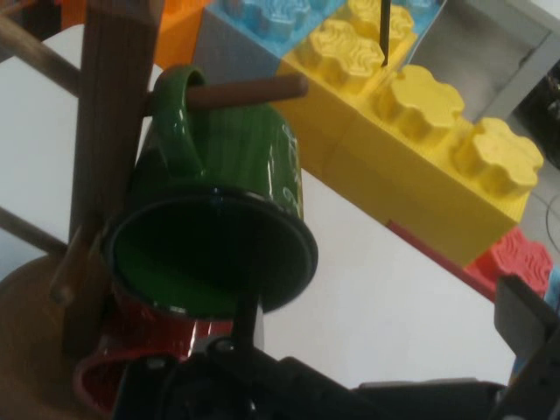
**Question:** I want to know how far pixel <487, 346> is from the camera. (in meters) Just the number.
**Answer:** 0.529

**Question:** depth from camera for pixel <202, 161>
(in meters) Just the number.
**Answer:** 0.207

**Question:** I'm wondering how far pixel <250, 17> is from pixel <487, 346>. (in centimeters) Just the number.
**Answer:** 59.8

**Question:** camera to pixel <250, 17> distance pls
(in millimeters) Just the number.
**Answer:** 843

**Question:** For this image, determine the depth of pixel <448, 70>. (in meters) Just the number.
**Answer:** 2.009

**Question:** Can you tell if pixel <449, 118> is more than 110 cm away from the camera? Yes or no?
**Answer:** No.

